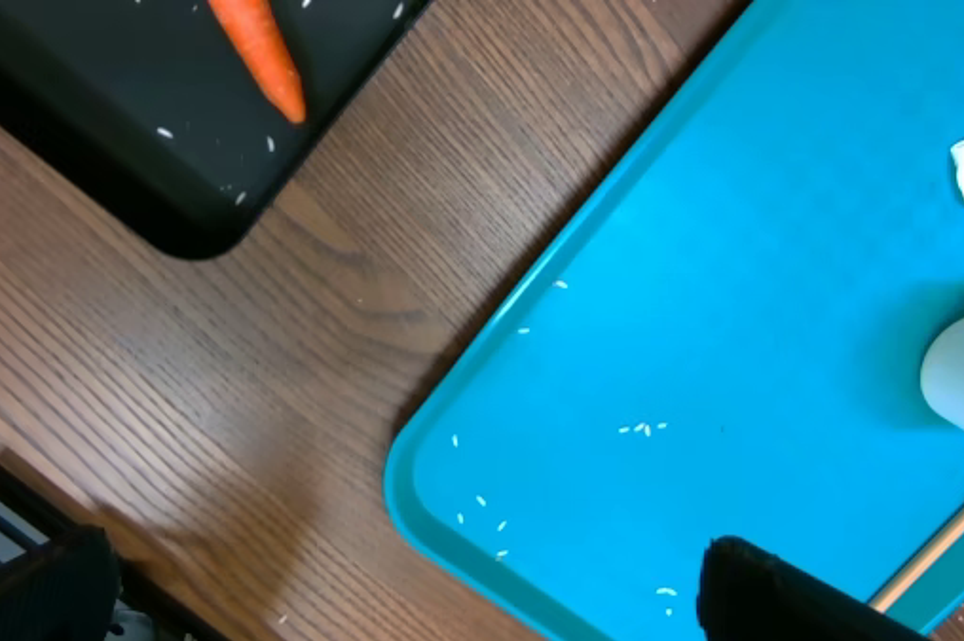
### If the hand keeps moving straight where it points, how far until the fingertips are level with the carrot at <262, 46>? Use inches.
7.7 in

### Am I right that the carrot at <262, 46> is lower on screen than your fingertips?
no

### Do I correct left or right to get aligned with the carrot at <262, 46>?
left

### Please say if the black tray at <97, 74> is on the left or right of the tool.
left

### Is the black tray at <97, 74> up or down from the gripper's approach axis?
up

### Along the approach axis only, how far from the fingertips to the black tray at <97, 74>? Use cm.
21.2 cm

